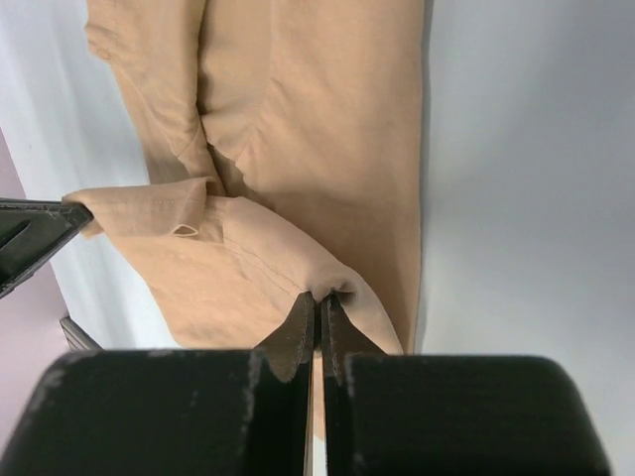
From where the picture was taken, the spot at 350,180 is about 202 mm away.
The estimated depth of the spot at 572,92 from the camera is 140 mm.
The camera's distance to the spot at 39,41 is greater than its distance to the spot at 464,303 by 180 mm.
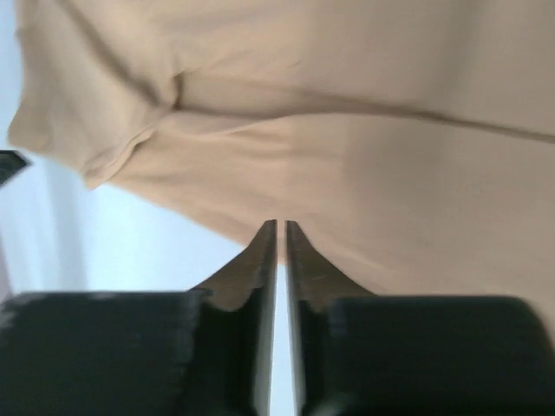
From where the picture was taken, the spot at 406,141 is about 201 mm away.
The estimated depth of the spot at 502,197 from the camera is 181 mm.
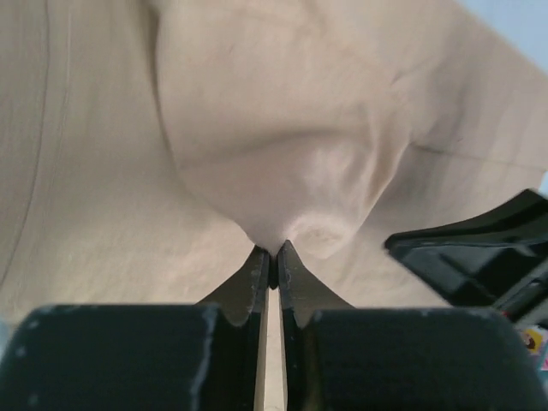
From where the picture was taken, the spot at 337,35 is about 195 mm away.
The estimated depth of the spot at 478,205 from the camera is 399 mm.
